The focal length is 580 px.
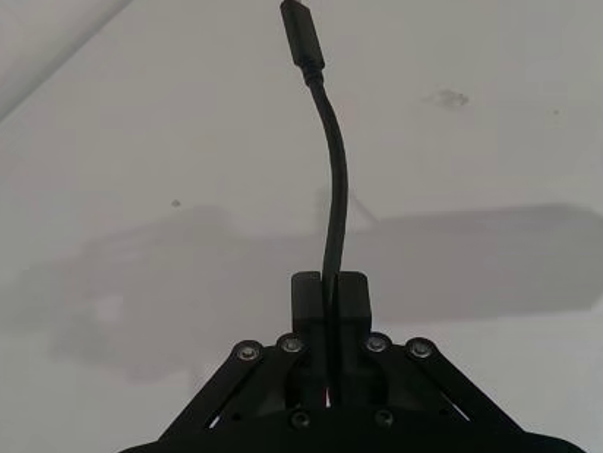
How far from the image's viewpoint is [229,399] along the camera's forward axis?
139mm

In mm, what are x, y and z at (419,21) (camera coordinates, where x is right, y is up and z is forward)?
(90, 156, 443)

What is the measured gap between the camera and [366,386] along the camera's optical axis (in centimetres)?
14.8

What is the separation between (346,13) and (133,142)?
0.199 meters

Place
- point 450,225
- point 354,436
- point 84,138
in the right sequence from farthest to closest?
point 84,138 > point 450,225 > point 354,436

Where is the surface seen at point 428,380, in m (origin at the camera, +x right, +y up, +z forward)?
(0.032, -0.038, 0.142)

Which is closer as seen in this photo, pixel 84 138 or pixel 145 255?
pixel 145 255

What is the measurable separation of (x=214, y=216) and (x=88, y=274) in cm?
8.4

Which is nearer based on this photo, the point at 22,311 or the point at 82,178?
the point at 22,311

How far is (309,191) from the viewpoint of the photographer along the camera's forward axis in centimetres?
35.7

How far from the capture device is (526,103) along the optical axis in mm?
365

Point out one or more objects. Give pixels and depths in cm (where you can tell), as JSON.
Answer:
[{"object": "plug", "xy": [291, 15], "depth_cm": 18.6}, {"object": "cord", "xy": [334, 181]}]

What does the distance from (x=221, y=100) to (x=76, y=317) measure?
0.192m

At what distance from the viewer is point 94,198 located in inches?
15.46

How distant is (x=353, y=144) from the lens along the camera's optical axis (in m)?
0.375

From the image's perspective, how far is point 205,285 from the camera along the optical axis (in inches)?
12.93

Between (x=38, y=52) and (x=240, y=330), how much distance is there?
34.7 cm

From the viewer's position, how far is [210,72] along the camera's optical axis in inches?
18.19
